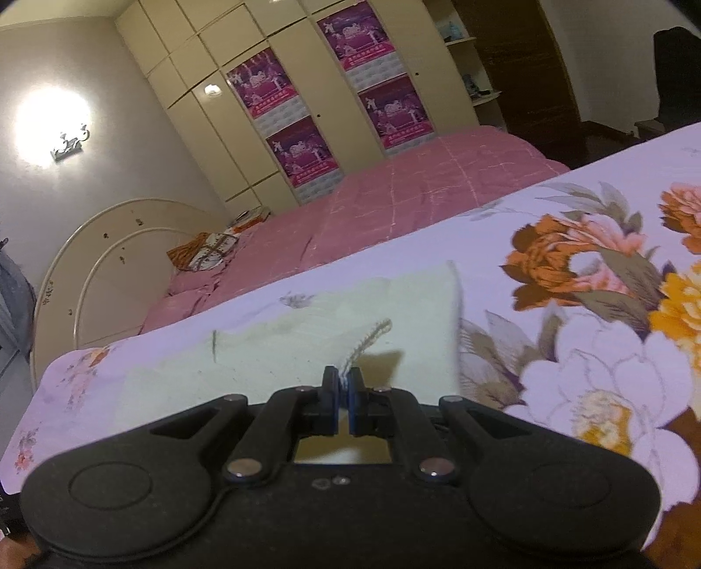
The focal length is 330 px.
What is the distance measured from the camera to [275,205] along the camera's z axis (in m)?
2.510

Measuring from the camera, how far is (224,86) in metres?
1.934

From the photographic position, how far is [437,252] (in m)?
0.296

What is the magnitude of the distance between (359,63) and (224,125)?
110.1 centimetres

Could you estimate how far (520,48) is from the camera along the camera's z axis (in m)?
1.942

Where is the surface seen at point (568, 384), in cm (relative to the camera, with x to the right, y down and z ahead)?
(12.0, 4.6, 14.4)

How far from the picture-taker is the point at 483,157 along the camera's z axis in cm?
117.1

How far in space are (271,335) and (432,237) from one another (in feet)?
0.621

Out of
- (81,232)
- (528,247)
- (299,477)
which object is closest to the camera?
(299,477)

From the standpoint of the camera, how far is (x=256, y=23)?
1.637 m

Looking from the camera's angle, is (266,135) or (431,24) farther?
(266,135)

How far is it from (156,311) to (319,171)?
1.539m

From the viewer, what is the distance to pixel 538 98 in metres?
2.205

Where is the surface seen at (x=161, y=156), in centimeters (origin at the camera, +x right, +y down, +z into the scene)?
(-131.9, -101.7, 191.1)

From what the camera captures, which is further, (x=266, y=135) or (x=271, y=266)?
(x=266, y=135)

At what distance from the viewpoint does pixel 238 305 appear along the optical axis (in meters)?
0.412

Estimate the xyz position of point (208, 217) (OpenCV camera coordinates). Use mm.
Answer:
(-1009, -605, 2215)

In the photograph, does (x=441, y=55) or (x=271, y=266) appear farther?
(x=441, y=55)

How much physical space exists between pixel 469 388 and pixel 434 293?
0.096 meters

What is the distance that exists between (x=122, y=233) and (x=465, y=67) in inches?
109.68

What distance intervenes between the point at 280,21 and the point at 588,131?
291.0 centimetres

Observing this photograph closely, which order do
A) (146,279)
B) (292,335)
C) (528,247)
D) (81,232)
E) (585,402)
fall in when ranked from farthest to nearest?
(146,279), (81,232), (292,335), (528,247), (585,402)

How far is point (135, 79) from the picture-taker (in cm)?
169.1
